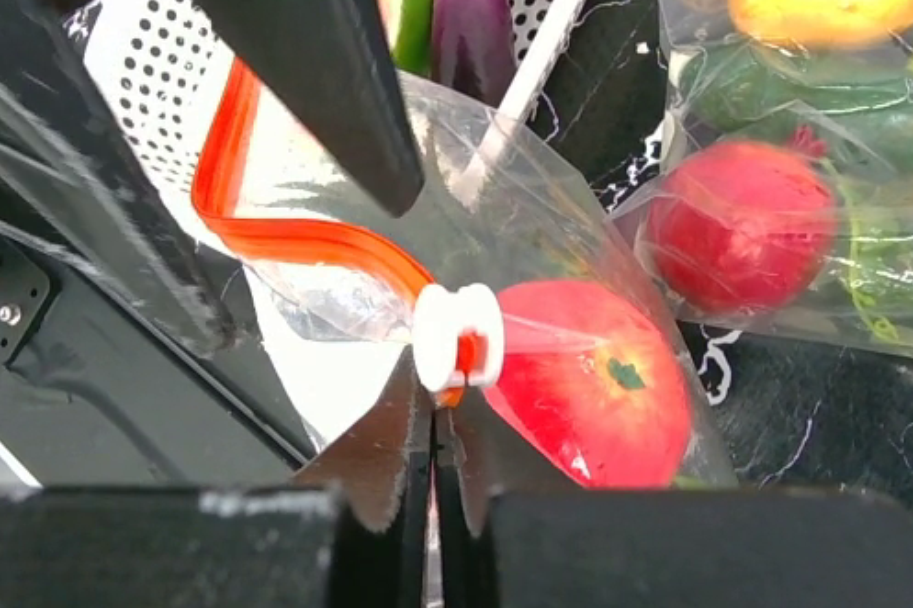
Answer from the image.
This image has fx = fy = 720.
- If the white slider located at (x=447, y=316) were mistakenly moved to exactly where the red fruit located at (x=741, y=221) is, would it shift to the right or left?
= right
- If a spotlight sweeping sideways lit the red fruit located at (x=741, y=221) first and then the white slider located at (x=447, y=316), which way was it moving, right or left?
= left
